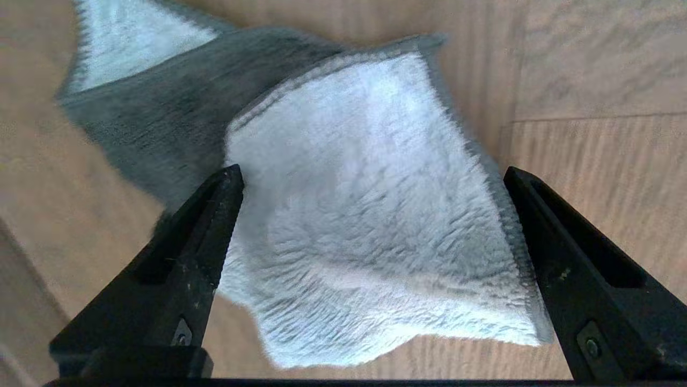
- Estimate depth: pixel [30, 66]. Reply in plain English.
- 12.8 centimeters or so.
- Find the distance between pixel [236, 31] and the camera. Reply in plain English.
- The camera is 11.5 centimeters from pixel [236, 31].
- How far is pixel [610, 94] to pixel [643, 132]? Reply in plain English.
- approx 1.9 centimeters
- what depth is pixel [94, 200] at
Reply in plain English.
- The depth is 15.7 centimeters.
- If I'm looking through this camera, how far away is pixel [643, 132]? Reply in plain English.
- Roughly 11.4 centimeters.
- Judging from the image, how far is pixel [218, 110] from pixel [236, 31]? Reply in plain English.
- Roughly 2.7 centimeters.
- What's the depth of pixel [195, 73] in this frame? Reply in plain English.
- I'd say 11.7 centimeters.
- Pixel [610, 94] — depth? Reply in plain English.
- Close to 11.0 centimeters.
